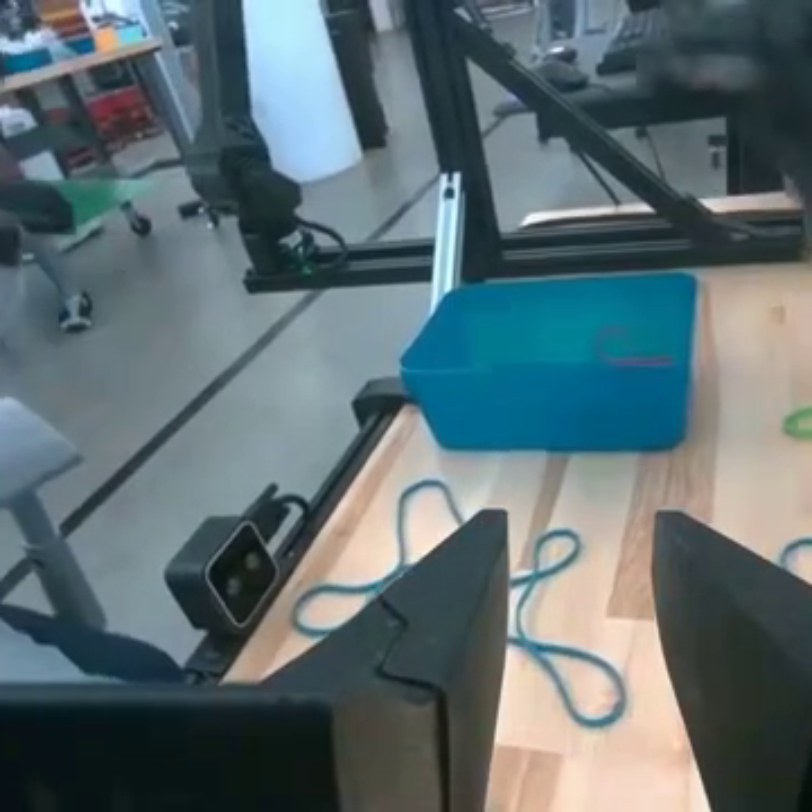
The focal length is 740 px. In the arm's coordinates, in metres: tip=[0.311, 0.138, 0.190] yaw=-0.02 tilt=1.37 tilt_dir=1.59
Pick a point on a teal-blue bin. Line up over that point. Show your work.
Teal-blue bin: pixel (506, 391)
Where the gripper would land: below the image
Gap right in the image ≈ -0.041 m
Gap up in the image ≈ 0.306 m
Image right, in the arm's axes = (cos(yaw), sin(yaw)) = (cos(-0.02), sin(-0.02)) = (1.000, -0.020)
Image up, in the arm's axes = (-sin(yaw), cos(yaw)) = (0.020, 1.000)
Move = gap right × image right + gap up × image up = -0.041 × (1.000, -0.020) + 0.306 × (0.020, 1.000) = (-0.035, 0.307) m
Goal = tip + move = (0.311, 0.138) + (-0.035, 0.307) = (0.276, 0.445) m
Distance to move = √((-0.035)² + 0.307²) = 0.309 m
Already lined up (within 0.02 m)? 0.309 ≥ 0.02, so no
